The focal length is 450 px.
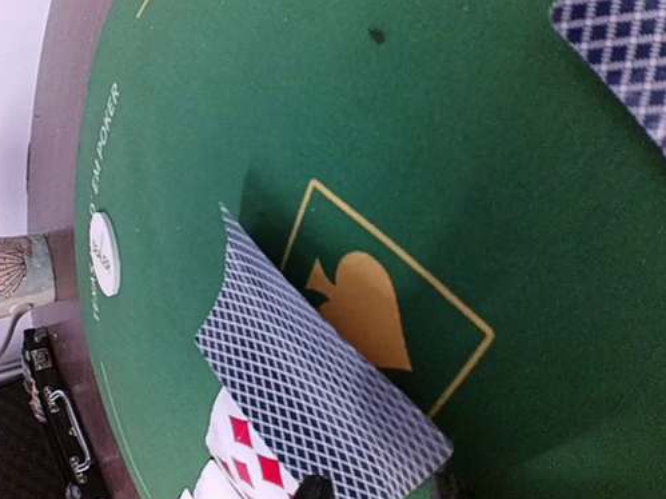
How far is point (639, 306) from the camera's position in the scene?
6.0cm

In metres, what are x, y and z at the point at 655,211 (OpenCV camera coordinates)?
(0.048, -0.006, 0.056)

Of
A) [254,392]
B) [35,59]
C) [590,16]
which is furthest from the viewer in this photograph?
[35,59]

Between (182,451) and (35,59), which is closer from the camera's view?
(182,451)

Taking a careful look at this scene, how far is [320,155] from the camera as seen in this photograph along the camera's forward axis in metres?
0.105

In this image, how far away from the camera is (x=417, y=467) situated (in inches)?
3.67

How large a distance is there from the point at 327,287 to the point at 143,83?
5.17 inches

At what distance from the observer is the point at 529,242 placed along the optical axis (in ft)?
0.237

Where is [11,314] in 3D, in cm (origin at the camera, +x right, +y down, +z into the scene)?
(-32.6, 6.4, 37.7)

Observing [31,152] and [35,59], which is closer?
[35,59]

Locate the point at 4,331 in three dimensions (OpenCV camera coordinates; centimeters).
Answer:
(-60.1, 14.6, 67.2)

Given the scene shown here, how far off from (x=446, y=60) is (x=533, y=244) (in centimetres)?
3.8

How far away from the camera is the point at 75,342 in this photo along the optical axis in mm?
374

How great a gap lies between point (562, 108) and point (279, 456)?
0.112 meters

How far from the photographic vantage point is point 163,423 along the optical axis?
0.218 m

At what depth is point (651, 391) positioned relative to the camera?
2.32 inches

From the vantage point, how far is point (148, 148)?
17.5 cm

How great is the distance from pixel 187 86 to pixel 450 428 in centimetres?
13.4

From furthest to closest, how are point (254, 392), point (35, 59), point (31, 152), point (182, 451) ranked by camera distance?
point (31, 152)
point (35, 59)
point (182, 451)
point (254, 392)

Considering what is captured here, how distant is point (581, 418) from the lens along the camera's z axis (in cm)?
6.8

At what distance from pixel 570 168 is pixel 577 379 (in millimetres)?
36

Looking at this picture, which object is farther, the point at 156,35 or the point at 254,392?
the point at 156,35

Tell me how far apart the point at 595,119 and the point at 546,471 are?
6.6 cm
